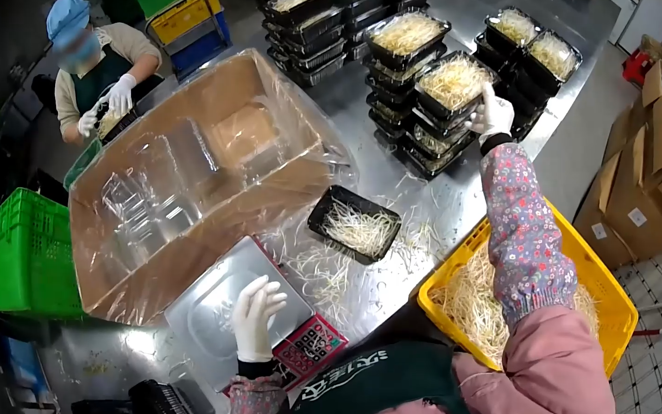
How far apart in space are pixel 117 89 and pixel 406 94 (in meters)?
0.908

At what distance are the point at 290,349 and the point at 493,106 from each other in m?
0.606

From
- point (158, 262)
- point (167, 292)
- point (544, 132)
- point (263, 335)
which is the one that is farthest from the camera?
point (544, 132)

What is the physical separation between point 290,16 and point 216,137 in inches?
16.45

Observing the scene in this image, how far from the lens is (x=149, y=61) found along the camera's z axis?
84.5 centimetres

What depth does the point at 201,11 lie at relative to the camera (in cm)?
168.6

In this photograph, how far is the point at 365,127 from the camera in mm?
776

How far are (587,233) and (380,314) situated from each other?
1.623 meters

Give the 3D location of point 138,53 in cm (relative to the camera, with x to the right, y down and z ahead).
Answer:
(-78.3, -56.7, 80.9)

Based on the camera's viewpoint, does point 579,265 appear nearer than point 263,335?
No

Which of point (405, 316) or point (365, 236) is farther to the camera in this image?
point (405, 316)

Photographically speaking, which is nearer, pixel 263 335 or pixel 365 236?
pixel 263 335

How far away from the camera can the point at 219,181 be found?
735mm

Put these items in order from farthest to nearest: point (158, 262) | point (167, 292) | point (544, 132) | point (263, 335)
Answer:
point (544, 132) > point (167, 292) > point (158, 262) > point (263, 335)

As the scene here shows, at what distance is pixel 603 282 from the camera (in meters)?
0.493

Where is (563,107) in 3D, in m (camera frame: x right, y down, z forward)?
(0.838, -0.346, 0.732)

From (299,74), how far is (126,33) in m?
0.775

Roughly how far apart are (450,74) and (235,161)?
0.598 m

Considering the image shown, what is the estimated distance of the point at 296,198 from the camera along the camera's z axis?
26.09 inches

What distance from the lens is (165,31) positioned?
164.7cm

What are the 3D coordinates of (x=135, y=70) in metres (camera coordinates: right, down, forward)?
(-0.768, -0.488, 0.807)

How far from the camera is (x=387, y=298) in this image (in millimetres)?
610

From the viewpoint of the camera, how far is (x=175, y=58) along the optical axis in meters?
1.971
